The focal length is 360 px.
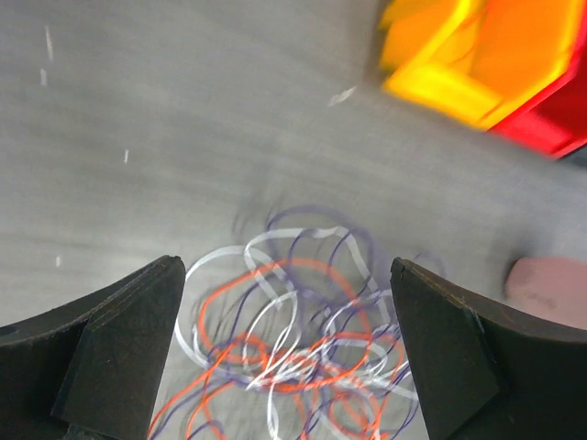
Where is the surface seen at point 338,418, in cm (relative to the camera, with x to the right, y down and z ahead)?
(4.3, 18.8, 34.1)

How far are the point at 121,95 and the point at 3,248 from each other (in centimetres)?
10.7

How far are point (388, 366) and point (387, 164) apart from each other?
0.658 ft

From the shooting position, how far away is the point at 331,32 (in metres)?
0.26

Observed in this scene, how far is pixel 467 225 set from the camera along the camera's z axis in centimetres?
37.2

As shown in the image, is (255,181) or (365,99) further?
(365,99)

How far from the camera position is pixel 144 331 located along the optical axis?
11.0 centimetres

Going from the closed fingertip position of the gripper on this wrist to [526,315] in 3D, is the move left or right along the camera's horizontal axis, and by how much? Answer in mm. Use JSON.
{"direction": "right", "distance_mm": 59}

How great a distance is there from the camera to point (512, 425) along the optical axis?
0.07m

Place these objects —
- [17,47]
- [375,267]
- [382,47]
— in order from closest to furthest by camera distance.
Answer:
[17,47] < [382,47] < [375,267]

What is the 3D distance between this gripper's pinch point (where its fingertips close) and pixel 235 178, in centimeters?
11.7

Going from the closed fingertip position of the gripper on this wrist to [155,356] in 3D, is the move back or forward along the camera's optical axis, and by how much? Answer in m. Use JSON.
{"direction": "back", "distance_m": 0.031}

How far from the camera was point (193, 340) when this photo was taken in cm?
25.7

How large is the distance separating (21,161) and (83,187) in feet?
0.10

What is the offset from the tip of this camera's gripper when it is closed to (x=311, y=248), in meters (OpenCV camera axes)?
(0.017, 0.003, 0.140)

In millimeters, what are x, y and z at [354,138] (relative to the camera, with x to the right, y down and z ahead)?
(48, -66, 288)

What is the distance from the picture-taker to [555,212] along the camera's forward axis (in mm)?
447

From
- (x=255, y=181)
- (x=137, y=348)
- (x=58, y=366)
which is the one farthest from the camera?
(x=255, y=181)

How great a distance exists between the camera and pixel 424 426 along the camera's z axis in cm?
40.7

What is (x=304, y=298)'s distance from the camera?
0.29 m

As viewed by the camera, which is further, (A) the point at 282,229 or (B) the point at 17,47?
(A) the point at 282,229

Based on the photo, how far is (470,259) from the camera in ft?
1.27

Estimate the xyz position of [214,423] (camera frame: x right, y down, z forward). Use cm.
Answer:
(-6.3, 15.8, 27.9)

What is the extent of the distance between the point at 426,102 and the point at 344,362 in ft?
0.77

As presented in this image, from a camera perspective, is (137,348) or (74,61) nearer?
(137,348)

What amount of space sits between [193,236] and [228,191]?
39 mm

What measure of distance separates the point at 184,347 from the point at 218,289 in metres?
0.05
